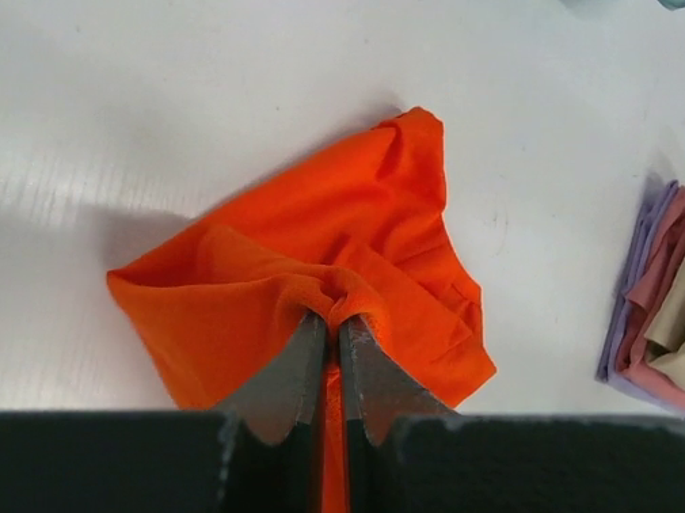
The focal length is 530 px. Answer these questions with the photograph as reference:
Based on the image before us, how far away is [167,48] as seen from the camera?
273 mm

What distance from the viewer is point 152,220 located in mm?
277

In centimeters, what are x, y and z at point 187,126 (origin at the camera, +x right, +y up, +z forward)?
(-8.3, 6.8, 28.3)

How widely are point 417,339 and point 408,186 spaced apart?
10.5 centimetres

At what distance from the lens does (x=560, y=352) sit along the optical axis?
0.53 meters

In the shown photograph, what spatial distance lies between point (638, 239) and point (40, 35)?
22.96 inches

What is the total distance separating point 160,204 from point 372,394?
0.733 ft

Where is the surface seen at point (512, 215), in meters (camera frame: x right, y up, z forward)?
(0.143, 0.035, 0.457)

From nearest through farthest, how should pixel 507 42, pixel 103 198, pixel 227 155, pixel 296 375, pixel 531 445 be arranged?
pixel 531 445
pixel 296 375
pixel 103 198
pixel 227 155
pixel 507 42

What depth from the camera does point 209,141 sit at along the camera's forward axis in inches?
11.45

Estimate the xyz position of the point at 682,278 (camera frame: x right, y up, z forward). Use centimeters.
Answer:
(34.8, -2.3, 54.7)

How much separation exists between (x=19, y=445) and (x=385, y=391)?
0.197ft

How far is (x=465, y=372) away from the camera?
398 millimetres

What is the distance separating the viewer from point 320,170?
318 millimetres

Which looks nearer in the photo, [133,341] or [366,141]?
[133,341]

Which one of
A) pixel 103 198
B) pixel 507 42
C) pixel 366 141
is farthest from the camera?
pixel 507 42

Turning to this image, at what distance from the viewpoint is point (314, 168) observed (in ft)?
1.04

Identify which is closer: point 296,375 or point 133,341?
point 296,375

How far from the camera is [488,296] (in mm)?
449

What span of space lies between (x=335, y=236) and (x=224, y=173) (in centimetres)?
8.0

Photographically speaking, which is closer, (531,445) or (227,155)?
(531,445)

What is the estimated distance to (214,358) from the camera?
18.3 cm

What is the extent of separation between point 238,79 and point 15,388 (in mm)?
194
